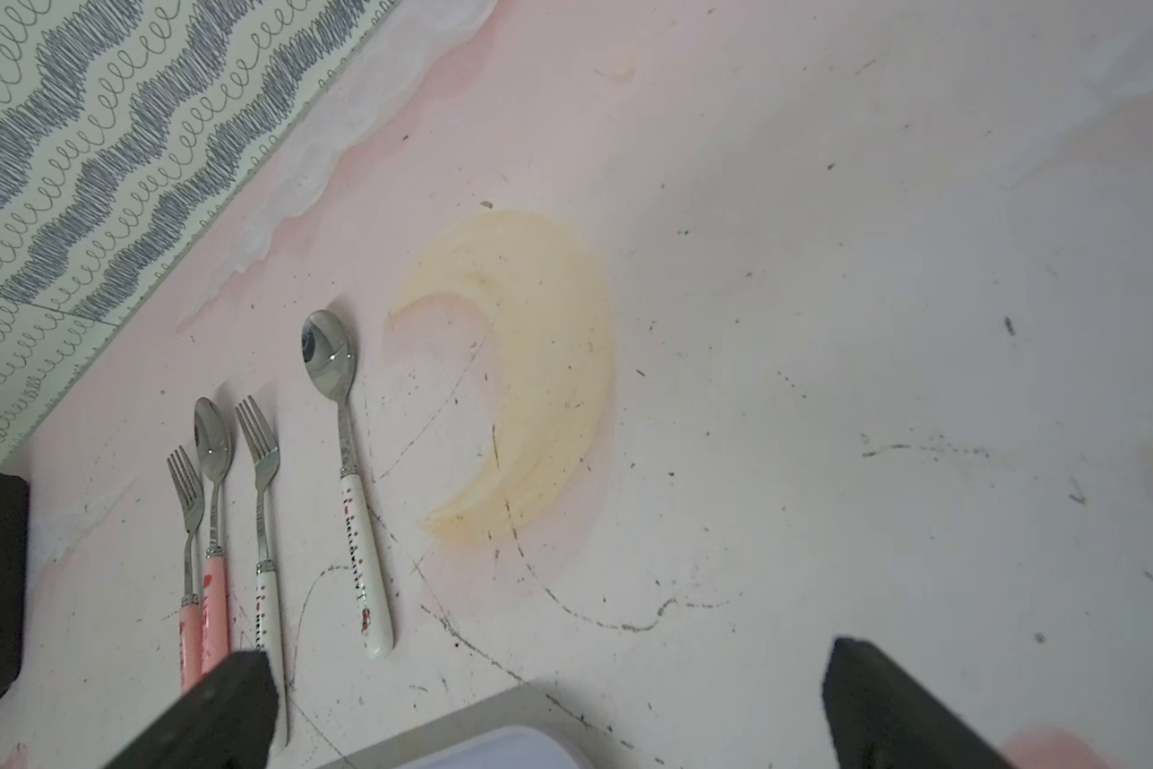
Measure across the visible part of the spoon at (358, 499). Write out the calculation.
Actual size ~ 17.4 cm
Edges: (319, 310), (390, 650)
Size in the image = sqrt((390 - 319)**2 + (650 - 310)**2) = 347 px
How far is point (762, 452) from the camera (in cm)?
20.3
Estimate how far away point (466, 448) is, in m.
0.280
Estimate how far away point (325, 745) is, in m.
0.284
